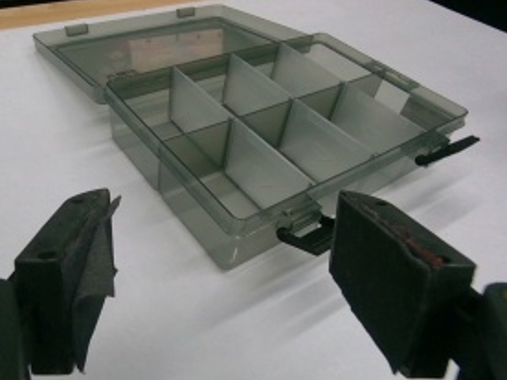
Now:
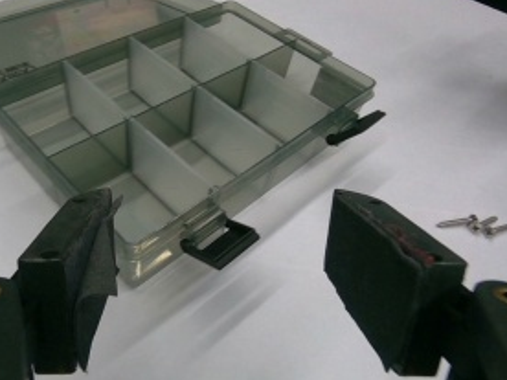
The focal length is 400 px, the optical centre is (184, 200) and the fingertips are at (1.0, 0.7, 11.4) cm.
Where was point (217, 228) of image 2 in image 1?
[312, 222]
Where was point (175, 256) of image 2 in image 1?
[271, 244]
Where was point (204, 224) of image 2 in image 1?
[302, 215]
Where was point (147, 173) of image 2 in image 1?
[240, 172]
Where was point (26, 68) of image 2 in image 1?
[133, 74]
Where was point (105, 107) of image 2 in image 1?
[209, 108]
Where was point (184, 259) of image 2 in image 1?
[280, 248]
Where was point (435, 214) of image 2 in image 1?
out of view
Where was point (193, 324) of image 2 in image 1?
[281, 311]
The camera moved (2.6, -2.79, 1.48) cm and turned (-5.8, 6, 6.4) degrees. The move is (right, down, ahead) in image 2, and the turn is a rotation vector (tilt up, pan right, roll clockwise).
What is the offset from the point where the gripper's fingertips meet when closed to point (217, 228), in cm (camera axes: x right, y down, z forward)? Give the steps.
Match in image 1: (312, 222)
Lens distortion: small
Without the rotation = (312, 222) rotated by (5.8, -6, -6.4) degrees = (267, 170)
Parallax in y = 170 - 228 = -58 px
Pixels from centre = 170 - 200 = -30 px
Depth = (focal length * move down - pixels from centre * move ahead) / parallax = (400 * (-2.79) - (-30) * 1.48) / (-58) = (-1116 - (-44.4)) / (-58) = -1071.6 / (-58) = 18.5 cm
Right of the camera = (x - centre x) * depth / focal length = (217 - 184) * 18.5 / 400 = 1.5 cm
Down from the camera = (y - centre y) * depth / focal length = (228 - 200) * 18.5 / 400 = 1.3 cm
Offset = (right, down, depth) - fingertips = (1.5, 1.3, 18.5) - (1.0, 0.7, 11.4) = (0.5, 0.6, 7.1) cm
Is that point where the fingertips would close? no
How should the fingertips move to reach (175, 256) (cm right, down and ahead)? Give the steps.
Match in image 1: (271, 244)
Lens distortion: small
Without the rotation = (271, 244) rotated by (5.8, -6, -6.4) degrees = (230, 196)
Parallax in y = 196 - 256 = -60 px
Pixels from centre = 196 - 200 = -4 px
Depth = (focal length * move down - pixels from centre * move ahead) / parallax = (400 * (-2.79) - (-4) * 1.48) / (-60) = (-1116 - (-5.92)) / (-60) = -1110.08 / (-60) = 18.5 cm
Right of the camera = (x - centre x) * depth / focal length = (175 - 184) * 18.5 / 400 = -0.4 cm
Down from the camera = (y - centre y) * depth / focal length = (256 - 200) * 18.5 / 400 = 2.6 cm
Offset = (right, down, depth) - fingertips = (-0.4, 2.6, 18.5) - (1.0, 0.7, 11.4) = (-1.4, 1.9, 7.1) cm
Is that point where the fingertips would close? no
